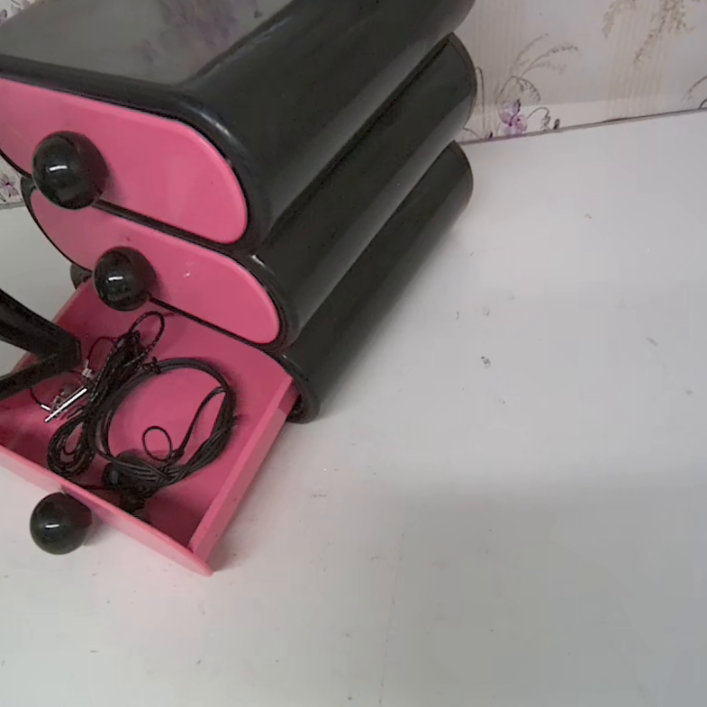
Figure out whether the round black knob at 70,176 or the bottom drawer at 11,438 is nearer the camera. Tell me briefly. Looks like the round black knob.
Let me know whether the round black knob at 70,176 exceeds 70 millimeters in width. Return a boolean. false
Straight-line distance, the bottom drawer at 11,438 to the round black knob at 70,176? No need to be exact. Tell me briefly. Approximately 174 millimeters.
